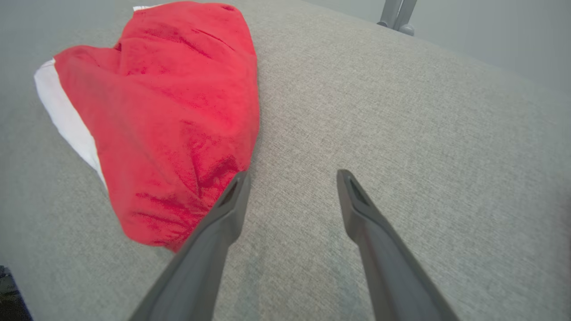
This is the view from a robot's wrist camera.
The range from the camera to the spot at pixel (345, 141) is 179 mm.
Along the camera's viewing axis, the spot at pixel (182, 65) is 174 mm out.
Out of the spot at pixel (374, 247) and the spot at pixel (485, 177), closest to the camera is the spot at pixel (374, 247).
The spot at pixel (279, 127) lies at roughly 188 mm from the camera.
The actual distance between the spot at pixel (49, 245) and the spot at pixel (374, 247) is close to 227 mm.
Looking through the camera, the spot at pixel (49, 245) is about 157 mm away.
